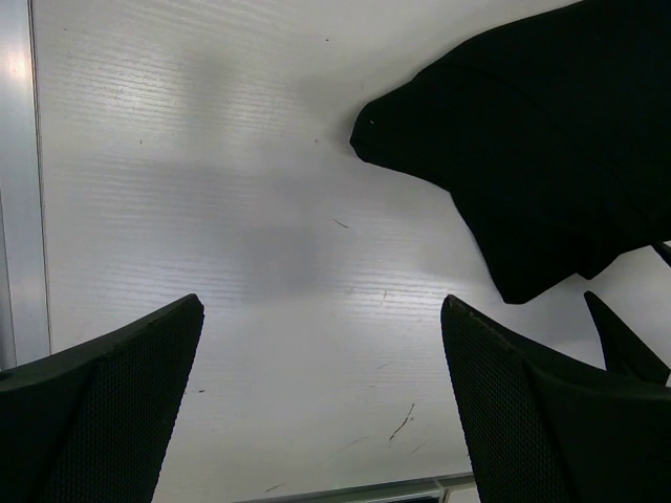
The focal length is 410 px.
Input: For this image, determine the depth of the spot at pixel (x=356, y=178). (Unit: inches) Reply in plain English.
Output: From the viewpoint of this photo, the spot at pixel (x=356, y=178) is 10.8 in away.
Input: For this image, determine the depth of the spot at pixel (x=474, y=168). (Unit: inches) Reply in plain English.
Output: From the viewpoint of this photo, the spot at pixel (x=474, y=168) is 11.4 in away.
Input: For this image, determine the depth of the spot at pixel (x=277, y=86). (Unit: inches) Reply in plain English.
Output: From the viewpoint of this photo, the spot at pixel (x=277, y=86) is 9.5 in away.
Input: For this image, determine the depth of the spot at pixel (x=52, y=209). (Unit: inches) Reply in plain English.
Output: From the viewpoint of this photo, the spot at pixel (x=52, y=209) is 9.0 in away.
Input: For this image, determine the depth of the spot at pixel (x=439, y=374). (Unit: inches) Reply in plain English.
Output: From the viewpoint of this photo, the spot at pixel (x=439, y=374) is 14.0 in away.
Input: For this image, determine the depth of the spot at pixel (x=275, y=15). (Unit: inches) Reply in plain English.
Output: From the viewpoint of this photo, the spot at pixel (x=275, y=15) is 9.0 in away.
